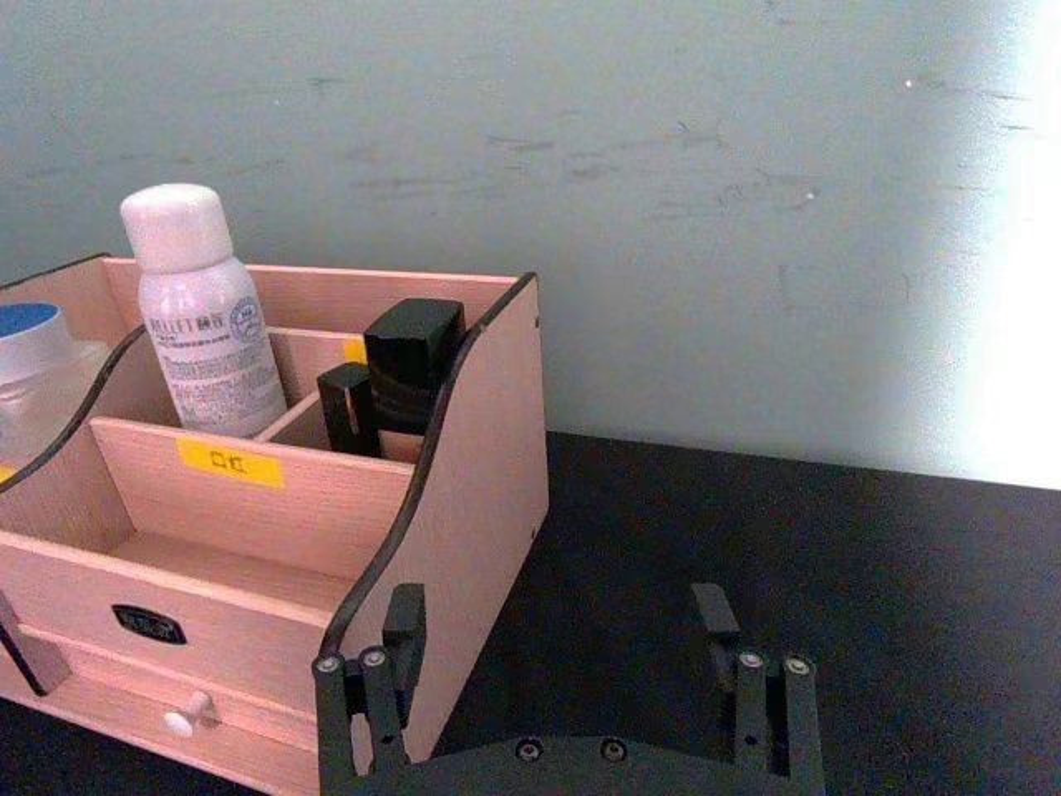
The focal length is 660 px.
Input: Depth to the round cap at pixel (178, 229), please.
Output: As far as I can tell, the round cap at pixel (178, 229) is 24.0 cm from the camera.
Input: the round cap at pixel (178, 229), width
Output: The real width of the round cap at pixel (178, 229) is roughly 3.6 cm.
